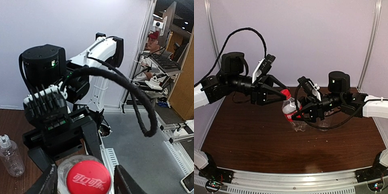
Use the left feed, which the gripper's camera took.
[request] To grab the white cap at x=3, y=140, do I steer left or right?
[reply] I'd say left.
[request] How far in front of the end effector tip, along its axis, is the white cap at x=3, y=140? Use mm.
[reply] Close to 185 mm.
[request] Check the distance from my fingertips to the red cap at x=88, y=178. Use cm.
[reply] Close to 2.3 cm.
